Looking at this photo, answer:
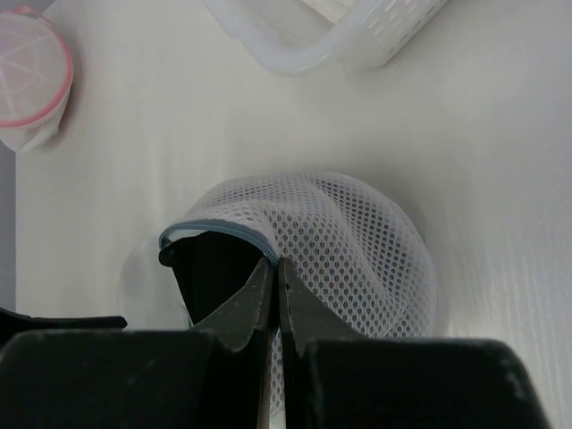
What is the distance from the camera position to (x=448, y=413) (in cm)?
3.0

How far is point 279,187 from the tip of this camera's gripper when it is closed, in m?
0.049

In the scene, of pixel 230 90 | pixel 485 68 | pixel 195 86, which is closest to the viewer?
pixel 485 68

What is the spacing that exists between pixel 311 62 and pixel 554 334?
0.630ft

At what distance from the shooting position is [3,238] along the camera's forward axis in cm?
64.9

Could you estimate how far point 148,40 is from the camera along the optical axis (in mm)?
413

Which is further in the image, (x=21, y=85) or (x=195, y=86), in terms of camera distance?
(x=21, y=85)

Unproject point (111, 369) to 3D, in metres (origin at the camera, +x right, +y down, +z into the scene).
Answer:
(-0.016, 0.014, 0.032)

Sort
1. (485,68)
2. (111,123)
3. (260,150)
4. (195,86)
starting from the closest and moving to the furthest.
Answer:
(485,68) → (260,150) → (195,86) → (111,123)

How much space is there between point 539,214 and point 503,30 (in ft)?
0.366

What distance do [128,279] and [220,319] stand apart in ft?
1.222

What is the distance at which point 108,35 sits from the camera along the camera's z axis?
464 mm

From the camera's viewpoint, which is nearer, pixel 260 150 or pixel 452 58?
pixel 452 58

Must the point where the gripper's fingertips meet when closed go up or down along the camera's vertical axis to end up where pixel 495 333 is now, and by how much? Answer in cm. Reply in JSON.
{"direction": "down", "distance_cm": 4.8}

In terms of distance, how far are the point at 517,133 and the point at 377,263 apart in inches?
4.49

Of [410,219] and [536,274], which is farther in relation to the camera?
[410,219]

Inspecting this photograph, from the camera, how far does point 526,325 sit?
19.4 centimetres

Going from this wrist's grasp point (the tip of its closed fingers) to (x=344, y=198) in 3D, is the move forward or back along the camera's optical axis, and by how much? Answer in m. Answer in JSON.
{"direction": "forward", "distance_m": 0.046}

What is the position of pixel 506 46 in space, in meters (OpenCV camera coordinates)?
(0.131, -0.102, 0.206)

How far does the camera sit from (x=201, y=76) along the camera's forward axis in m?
0.357

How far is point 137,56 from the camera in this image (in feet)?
1.392

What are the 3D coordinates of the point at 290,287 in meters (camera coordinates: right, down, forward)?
(0.002, 0.021, 0.108)

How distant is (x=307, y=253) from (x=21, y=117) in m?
0.494

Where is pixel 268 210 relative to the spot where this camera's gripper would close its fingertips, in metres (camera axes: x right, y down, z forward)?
(-0.004, -0.023, 0.007)

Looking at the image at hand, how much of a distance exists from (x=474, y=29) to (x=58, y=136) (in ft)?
1.854

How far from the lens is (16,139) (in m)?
0.498

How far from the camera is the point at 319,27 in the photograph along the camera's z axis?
0.280 metres
